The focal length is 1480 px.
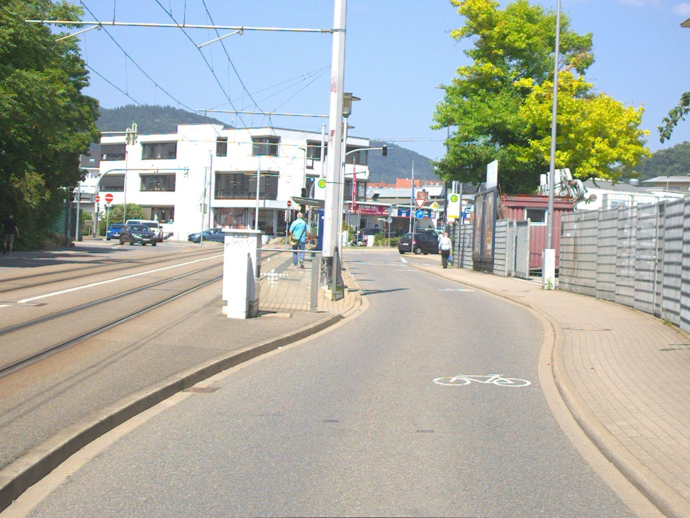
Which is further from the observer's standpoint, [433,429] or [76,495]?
[433,429]

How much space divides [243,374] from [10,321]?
518 centimetres

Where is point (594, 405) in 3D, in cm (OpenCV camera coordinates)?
(211, 124, 1249)

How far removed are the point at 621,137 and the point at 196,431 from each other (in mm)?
60043

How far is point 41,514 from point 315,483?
1.73 metres

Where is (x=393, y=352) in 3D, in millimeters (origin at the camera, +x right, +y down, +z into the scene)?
(614, 1166, 18483)

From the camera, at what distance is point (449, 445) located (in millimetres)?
10426

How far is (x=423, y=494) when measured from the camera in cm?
852

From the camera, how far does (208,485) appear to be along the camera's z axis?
8.66m

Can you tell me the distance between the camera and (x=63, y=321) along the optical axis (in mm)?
20173

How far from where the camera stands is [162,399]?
1247 cm

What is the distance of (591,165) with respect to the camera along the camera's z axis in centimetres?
6981

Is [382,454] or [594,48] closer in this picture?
[382,454]

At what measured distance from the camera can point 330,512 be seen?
791 cm

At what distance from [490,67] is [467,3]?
368 centimetres

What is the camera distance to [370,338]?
2111cm

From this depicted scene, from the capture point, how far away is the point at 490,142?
72.0 m

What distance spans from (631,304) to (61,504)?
23666 mm

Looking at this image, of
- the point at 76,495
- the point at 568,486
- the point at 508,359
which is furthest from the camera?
the point at 508,359

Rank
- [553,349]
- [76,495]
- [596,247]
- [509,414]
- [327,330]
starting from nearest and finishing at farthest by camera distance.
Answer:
[76,495], [509,414], [553,349], [327,330], [596,247]

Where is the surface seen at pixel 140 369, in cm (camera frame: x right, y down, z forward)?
(-196, 106, 1420)

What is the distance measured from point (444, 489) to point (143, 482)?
70.0 inches

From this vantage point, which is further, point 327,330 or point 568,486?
point 327,330
